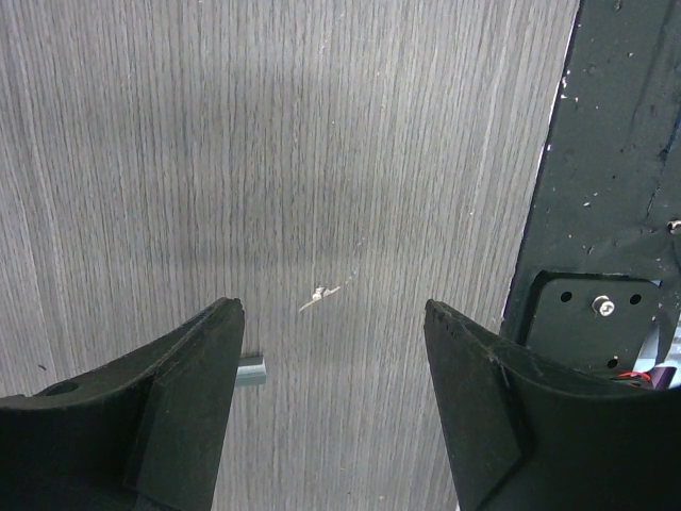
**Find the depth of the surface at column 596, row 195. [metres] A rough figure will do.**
0.21 m.

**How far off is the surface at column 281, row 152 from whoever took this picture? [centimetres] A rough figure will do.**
18 cm.

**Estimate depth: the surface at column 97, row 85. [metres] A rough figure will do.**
0.17 m.

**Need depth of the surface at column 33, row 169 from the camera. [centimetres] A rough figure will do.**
17 cm.

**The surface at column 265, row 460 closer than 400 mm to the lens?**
Yes.

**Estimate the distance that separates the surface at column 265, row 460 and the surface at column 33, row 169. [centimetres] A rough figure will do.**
19 cm.

